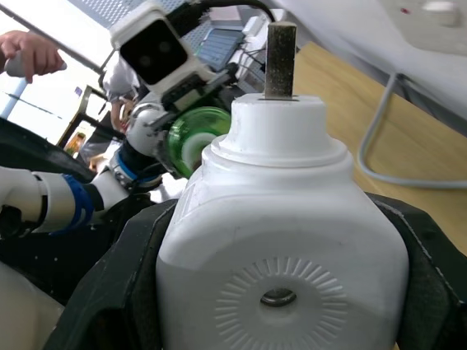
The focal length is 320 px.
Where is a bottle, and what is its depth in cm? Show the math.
Pixel: (283, 268)
Opposite edges: (166, 232), (397, 232)
Span in the image = 397 - 166 = 231 px
Physical span ≈ 4.9 cm
Distance from the camera = focal length · physical span / span in the image = 320 · 4.9 / 231 = 6.8 cm
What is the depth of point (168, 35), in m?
0.24
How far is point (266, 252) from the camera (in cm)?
6.6
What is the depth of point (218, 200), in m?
0.07
